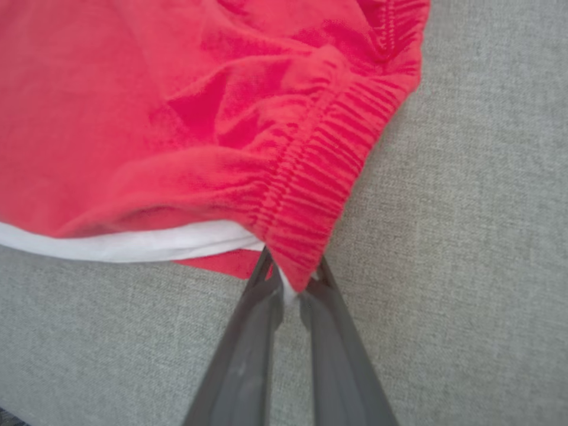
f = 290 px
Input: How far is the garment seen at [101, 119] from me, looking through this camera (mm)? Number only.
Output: 136
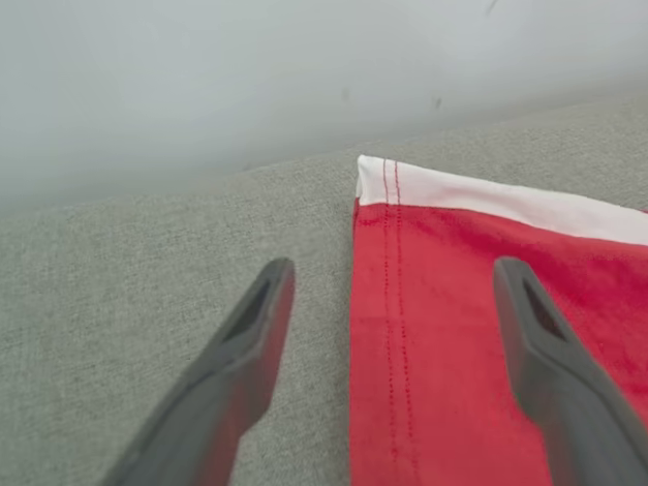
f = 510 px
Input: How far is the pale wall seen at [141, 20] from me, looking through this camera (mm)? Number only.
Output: 299
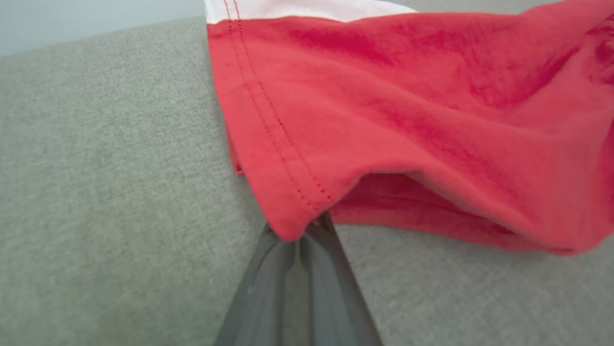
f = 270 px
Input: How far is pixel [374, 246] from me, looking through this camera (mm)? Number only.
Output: 97
